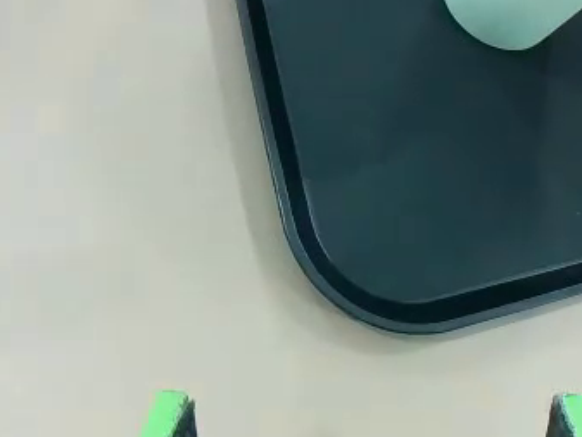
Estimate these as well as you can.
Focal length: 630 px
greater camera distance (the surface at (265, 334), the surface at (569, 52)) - The surface at (569, 52)
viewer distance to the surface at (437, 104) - 29.4 centimeters
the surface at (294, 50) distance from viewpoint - 29.2 centimeters
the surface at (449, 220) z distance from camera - 28.0 centimeters
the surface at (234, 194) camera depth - 27.7 centimeters
